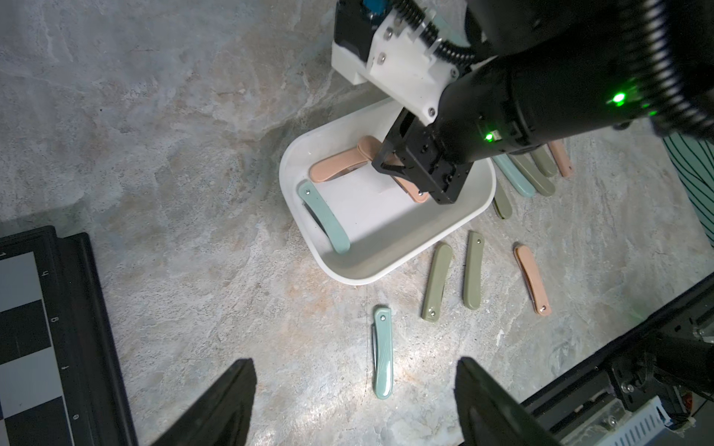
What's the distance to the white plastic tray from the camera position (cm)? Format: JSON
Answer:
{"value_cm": 33}
